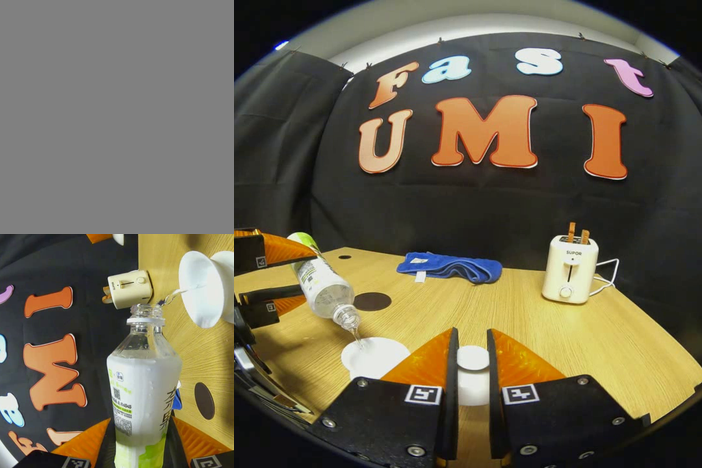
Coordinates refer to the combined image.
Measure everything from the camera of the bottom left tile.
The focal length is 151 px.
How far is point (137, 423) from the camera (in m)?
0.099
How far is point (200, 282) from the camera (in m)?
0.124
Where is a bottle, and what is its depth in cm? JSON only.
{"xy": [143, 391], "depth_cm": 9.2}
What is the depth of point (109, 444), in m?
0.097
